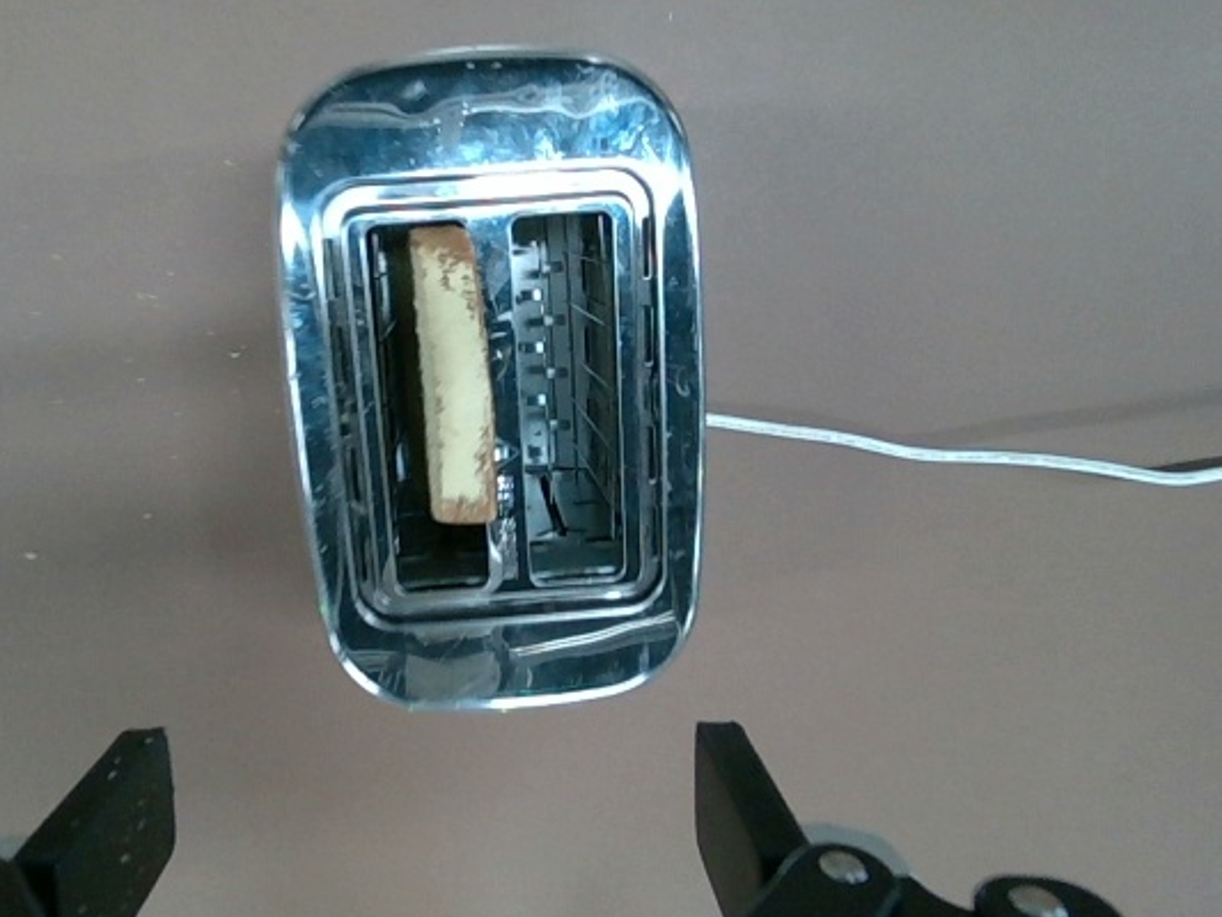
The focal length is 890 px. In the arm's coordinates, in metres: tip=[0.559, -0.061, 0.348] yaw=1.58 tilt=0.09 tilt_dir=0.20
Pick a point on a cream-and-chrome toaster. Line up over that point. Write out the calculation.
Cream-and-chrome toaster: at (494, 374)
Where the gripper would land: (451, 502)
Error right in the image ≈ 0.016 m
Error up in the image ≈ 0.043 m
Image right, in the arm's axes = (cos(yaw), sin(yaw)) = (cos(1.58), sin(1.58)) = (-0.009, 1.000)
Image up, in the arm's axes = (-sin(yaw), cos(yaw)) = (-1.000, -0.009)
Move = error right × image right + error up × image up = 0.016 × (-0.009, 1.000) + 0.043 × (-1.000, -0.009) = (-0.043, 0.016) m
Goal = tip + move = (0.559, -0.061) + (-0.043, 0.016) = (0.516, -0.045) m
Distance to move = √((-0.043)² + 0.016²) = 0.046 m
Lined up to begin with (within 0.02 m)? 0.046 ≥ 0.02, so no
